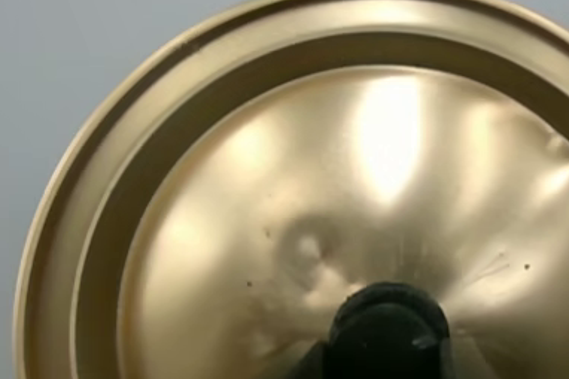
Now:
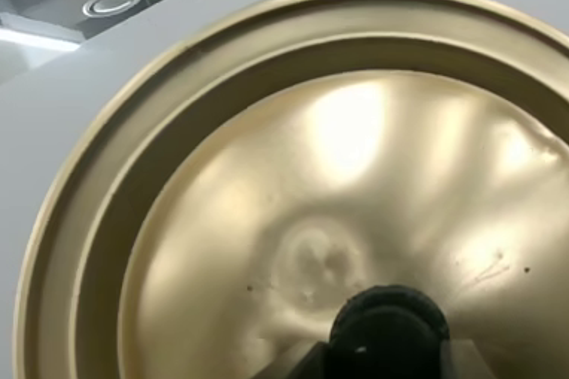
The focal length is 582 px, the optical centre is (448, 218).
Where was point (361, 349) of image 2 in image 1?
moved
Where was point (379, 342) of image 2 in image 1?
moved
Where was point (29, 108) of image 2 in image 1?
out of view
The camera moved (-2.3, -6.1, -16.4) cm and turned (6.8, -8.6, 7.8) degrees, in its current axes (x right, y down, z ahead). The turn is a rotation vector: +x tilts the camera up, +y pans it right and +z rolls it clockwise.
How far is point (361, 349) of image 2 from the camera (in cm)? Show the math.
Same point in image 1: it moved, so can't triangulate
Estimated depth ≈ 12.0 cm
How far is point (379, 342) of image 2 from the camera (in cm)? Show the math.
Same point in image 1: it moved, so can't triangulate
Estimated depth ≈ 12.0 cm
